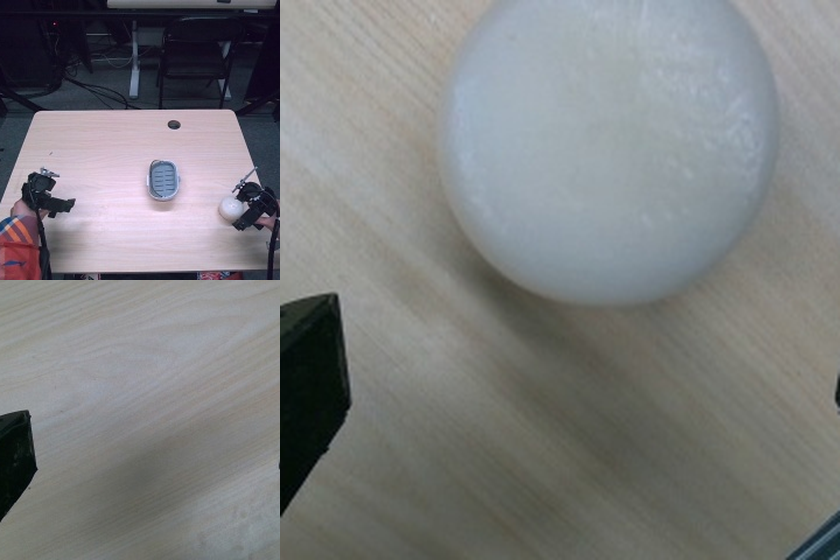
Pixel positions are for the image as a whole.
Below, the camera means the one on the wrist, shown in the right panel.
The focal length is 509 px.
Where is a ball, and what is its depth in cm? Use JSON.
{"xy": [610, 145], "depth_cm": 9.1}
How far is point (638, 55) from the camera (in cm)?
8.9
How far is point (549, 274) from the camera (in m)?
0.10
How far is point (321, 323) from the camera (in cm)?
8.2
